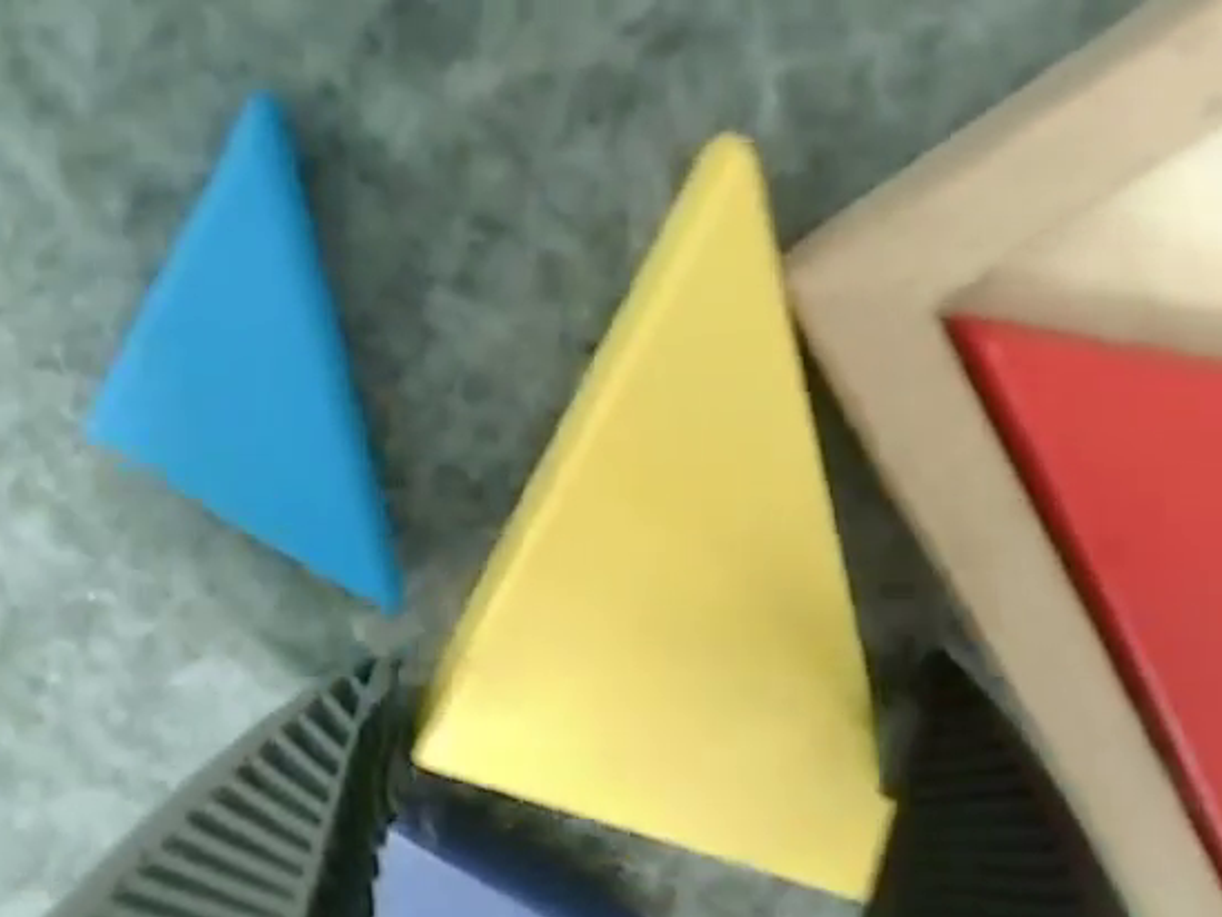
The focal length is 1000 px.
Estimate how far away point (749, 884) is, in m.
0.138
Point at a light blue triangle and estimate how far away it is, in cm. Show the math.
Pixel: (245, 379)
Edges: (93, 410), (345, 347)
Apparent size = √((345 - 93)² + (410 - 347)²) = 260 px
True size ≈ 2.5 cm
Distance = focal length × true size / apparent size = 1000 × 2.5 / 260 = 9.6 cm
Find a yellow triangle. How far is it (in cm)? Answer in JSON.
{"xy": [668, 579], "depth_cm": 10.0}
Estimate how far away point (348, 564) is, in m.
0.104
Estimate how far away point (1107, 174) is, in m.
0.082
